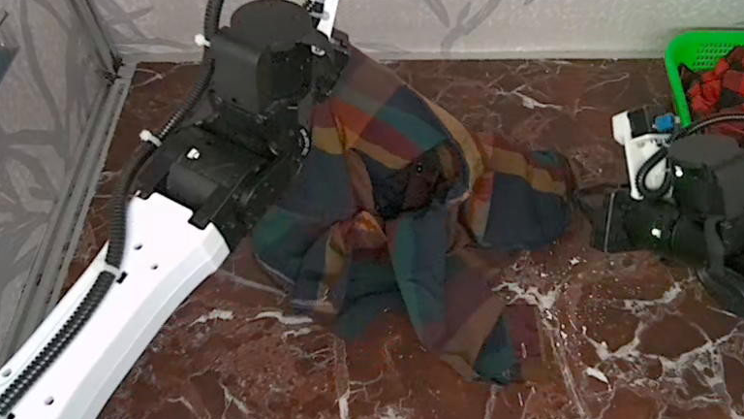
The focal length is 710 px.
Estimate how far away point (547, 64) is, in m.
1.246
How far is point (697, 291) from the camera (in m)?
0.975
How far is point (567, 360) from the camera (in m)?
0.910
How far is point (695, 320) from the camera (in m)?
0.943
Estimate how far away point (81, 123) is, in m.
1.215
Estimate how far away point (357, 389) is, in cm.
88.4
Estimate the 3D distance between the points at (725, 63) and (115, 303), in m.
1.015
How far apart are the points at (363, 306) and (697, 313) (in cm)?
44.4
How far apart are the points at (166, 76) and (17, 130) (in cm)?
26.7
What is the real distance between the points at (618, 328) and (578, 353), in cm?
7.0
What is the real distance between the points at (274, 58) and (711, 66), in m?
0.903
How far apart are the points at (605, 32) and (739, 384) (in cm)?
61.6
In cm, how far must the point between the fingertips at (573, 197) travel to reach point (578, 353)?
23.7
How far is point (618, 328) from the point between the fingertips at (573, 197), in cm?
24.6
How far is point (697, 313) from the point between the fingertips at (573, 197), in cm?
29.6
